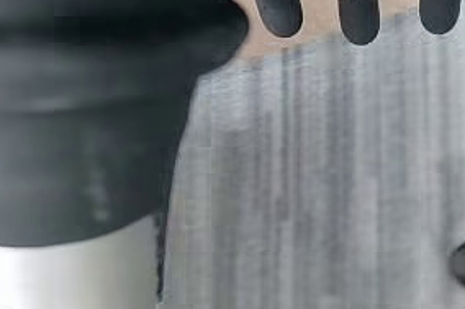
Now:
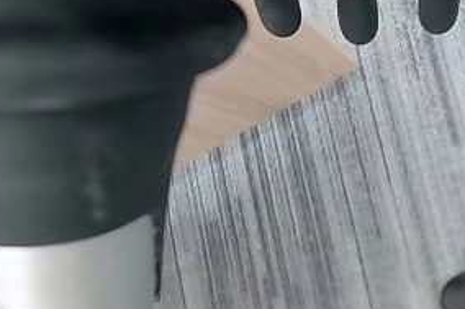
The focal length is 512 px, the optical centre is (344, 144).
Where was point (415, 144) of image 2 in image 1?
[462, 102]
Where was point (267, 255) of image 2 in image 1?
[285, 178]
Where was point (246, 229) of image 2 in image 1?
[269, 148]
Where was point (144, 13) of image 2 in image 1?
on the gripper
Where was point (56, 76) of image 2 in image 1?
on the gripper
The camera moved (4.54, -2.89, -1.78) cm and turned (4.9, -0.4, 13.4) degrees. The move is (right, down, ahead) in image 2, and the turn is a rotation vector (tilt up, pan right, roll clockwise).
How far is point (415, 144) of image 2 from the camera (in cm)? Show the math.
In image 1: (462, 102)
Lens distortion: small
Corrected for the turn = (462, 102) rotated by (-4.9, 0.4, -13.4) degrees = (457, 119)
Shift in x = 457 − 415 = 42 px
Pixels from centre = 457 − 344 = 113 px
Depth = (focal length × move right − pixels from centre × move ahead) ÷ shift = (512 × 4.54 − 113 × (-1.78)) ÷ 42 = (2324.48 − (-201.14)) ÷ 42 = 2525.62 ÷ 42 = 60.1 cm
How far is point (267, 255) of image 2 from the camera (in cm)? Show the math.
In image 1: (285, 178)
Lens distortion: small
Corrected for the turn = (285, 178) rotated by (-4.9, 0.4, -13.4) degrees = (303, 234)
Shift in x = 303 − 267 = 36 px
Pixels from centre = 303 − 344 = -41 px
Depth = (focal length × move right − pixels from centre × move ahead) ÷ shift = (512 × 4.54 − (-41) × (-1.78)) ÷ 36 = (2324.48 − 72.98) ÷ 36 = 2251.5 ÷ 36 = 62.5 cm
